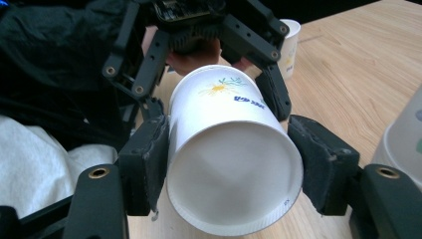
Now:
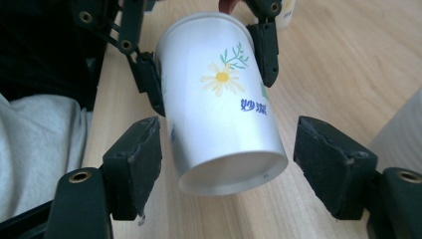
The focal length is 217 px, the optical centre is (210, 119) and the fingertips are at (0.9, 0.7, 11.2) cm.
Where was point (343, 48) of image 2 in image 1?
[340, 93]
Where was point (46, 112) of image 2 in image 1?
[94, 159]
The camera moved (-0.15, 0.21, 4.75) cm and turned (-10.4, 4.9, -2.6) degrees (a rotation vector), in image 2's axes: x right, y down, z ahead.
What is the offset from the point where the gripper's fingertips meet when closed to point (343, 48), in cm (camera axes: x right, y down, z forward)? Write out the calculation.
Same point in image 1: (340, 93)
Lens distortion: small
Without the rotation = (340, 93) rotated by (10.4, -4.9, 2.6) degrees = (322, 59)
Shift in x = 322 − 343 = -21 px
Pixels from centre = 322 − 210 = 112 px
Depth = (focal length × move right − pixels from centre × move ahead) ÷ shift = (217 × (-0.15) − 112 × 4.75) ÷ (-21) = (-32.55 − 532) ÷ (-21) = -564.55 ÷ (-21) = 26.9 cm
Right of the camera ≈ 16.7 cm
Down from the camera ≈ -8.9 cm
Offset = (right, down, depth) − fingertips = (16.7, -8.9, 26.9) − (0.9, 0.7, 11.2) = (15.8, -9.6, 15.7) cm
Is that point where the fingertips would close? no
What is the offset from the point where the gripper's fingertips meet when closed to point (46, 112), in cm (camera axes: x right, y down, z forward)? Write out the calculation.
Same point in image 1: (94, 159)
Lens distortion: small
Without the rotation = (94, 159) rotated by (10.4, -4.9, 2.6) degrees = (70, 114)
Shift in x = 70 − 46 = 24 px
Pixels from centre = 70 − 210 = -140 px
Depth = (focal length × move right − pixels from centre × move ahead) ÷ shift = (217 × (-0.15) − (-140) × 4.75) ÷ 24 = (-32.55 − (-665)) ÷ 24 = 632.45 ÷ 24 = 26.4 cm
Right of the camera ≈ -20.2 cm
Down from the camera ≈ -0.9 cm
Offset = (right, down, depth) − fingertips = (-20.2, -0.9, 26.4) − (0.9, 0.7, 11.2) = (-21.1, -1.6, 15.2) cm
Is that point where the fingertips would close? no
